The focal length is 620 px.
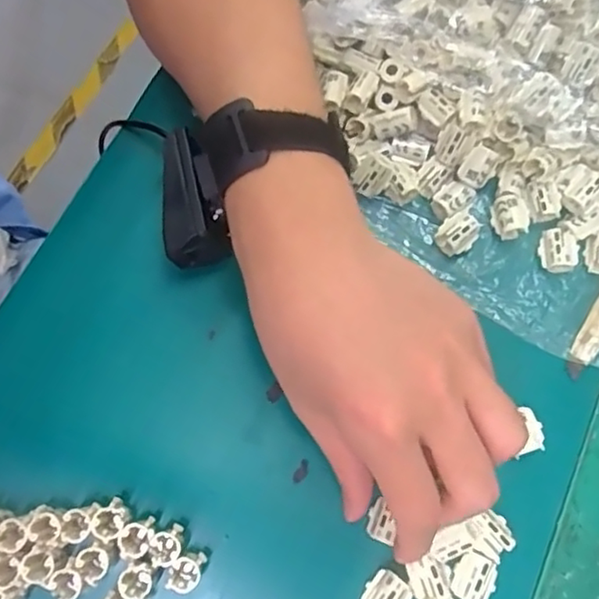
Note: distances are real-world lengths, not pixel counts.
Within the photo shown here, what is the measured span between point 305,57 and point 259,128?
7.6 cm

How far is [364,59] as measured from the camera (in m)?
0.35

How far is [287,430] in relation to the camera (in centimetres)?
31.9

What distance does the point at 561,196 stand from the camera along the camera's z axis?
1.133 feet

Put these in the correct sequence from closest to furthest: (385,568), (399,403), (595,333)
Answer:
(399,403) → (385,568) → (595,333)

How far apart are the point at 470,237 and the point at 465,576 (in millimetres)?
171

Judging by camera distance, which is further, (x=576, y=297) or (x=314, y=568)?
(x=576, y=297)

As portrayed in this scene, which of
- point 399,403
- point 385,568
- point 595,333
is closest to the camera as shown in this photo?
point 399,403

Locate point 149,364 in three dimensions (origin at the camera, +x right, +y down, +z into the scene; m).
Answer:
(-0.081, 0.035, 0.337)

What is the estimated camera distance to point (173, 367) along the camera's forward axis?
1.093 ft

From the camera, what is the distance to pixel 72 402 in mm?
335

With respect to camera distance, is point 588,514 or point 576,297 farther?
point 576,297

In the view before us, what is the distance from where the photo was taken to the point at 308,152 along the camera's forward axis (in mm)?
285

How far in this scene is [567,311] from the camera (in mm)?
338

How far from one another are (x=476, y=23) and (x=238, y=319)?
0.654ft

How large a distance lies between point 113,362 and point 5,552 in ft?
0.34

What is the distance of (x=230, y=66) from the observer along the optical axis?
0.35 meters

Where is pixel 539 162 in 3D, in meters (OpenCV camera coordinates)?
(0.131, -0.075, 0.341)

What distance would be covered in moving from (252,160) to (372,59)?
0.392 ft

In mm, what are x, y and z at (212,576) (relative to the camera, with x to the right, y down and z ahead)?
(-41, 131, 296)

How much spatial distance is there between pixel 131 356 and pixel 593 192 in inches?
10.42

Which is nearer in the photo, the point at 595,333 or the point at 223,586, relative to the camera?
the point at 223,586

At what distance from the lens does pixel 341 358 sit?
0.799ft
